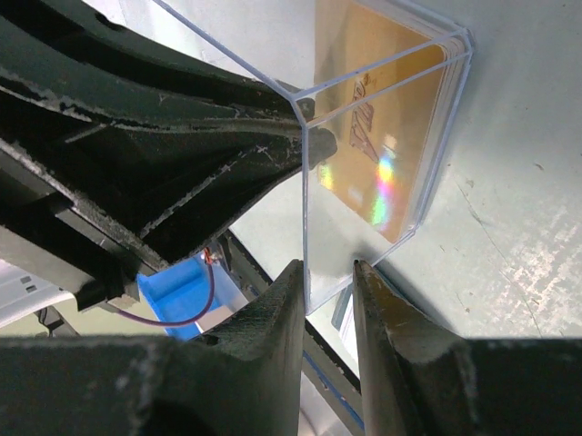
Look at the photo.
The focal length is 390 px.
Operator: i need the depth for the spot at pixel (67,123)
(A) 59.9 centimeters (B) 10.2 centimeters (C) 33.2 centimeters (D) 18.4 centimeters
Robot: (B)
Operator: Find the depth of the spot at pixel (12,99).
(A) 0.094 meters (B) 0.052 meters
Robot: (A)
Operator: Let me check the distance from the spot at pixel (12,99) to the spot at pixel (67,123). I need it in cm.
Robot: 1.1 centimeters.
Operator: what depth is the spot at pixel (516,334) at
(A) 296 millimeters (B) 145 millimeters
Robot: (B)
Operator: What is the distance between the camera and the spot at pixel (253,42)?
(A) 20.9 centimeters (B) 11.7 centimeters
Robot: (A)
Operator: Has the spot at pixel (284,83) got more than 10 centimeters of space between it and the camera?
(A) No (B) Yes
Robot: (B)
